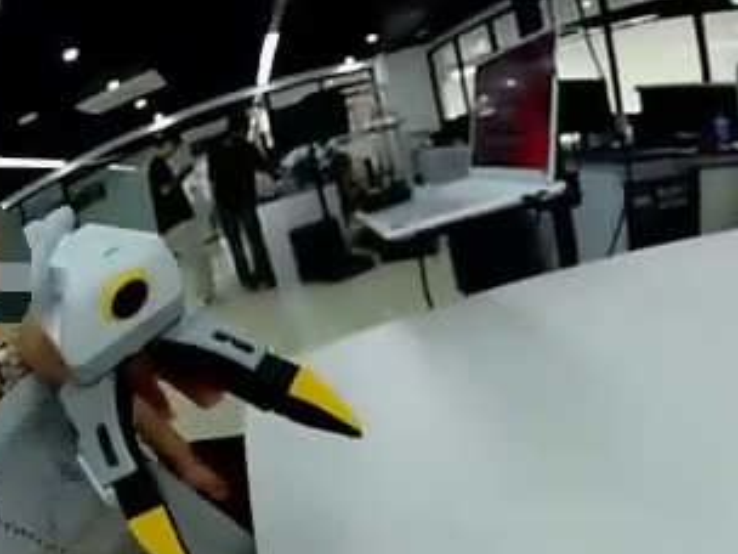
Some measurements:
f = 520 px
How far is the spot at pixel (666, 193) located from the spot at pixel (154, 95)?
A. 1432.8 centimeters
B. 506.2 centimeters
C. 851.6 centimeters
B. 506.2 centimeters
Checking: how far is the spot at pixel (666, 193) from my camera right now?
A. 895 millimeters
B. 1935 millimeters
B. 1935 millimeters
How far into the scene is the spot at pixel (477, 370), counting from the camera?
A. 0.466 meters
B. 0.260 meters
A. 0.466 meters
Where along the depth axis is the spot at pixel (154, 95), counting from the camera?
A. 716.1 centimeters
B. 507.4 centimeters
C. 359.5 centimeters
B. 507.4 centimeters
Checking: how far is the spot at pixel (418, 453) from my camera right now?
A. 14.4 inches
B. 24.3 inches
A. 14.4 inches
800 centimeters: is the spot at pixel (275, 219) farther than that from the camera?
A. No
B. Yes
A. No
